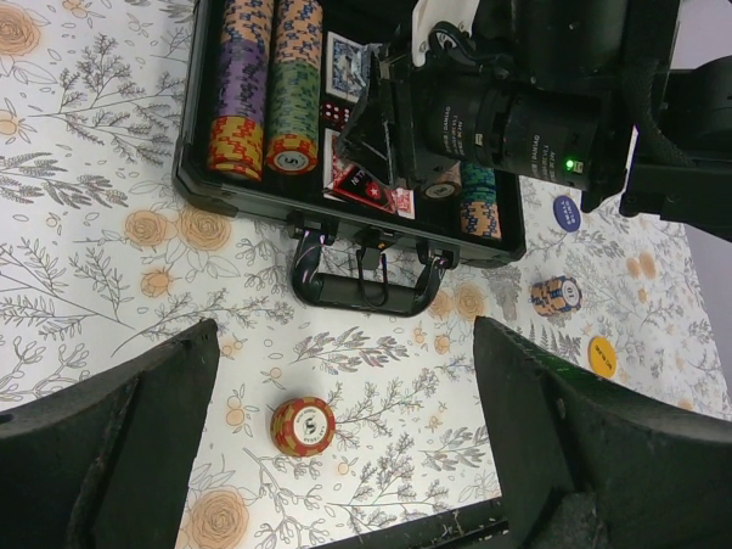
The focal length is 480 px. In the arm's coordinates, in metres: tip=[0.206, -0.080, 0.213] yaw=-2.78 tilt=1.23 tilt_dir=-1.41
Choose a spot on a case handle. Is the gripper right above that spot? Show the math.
Case handle: pixel (365, 280)
Spot straight below the gripper: (193, 380)
Offset right in the picture ≈ 0.125 m
Offset up in the picture ≈ 0.082 m
Picture right, in the arm's axes = (cos(yaw), sin(yaw)) = (cos(-2.78), sin(-2.78)) = (-0.935, -0.354)
Picture up, in the arm's axes = (-sin(yaw), cos(yaw)) = (0.354, -0.935)
Move = offset right × picture right + offset up × picture up = 0.125 × (-0.935, -0.354) + 0.082 × (0.354, -0.935) = (-0.088, -0.121) m
Target = tip + move = (0.206, -0.080) + (-0.088, -0.121) = (0.118, -0.201) m
Distance to move = √((-0.088)² + (-0.121)²) = 0.150 m
Lined up (within 0.02 m)? 0.150 ≥ 0.02, so no
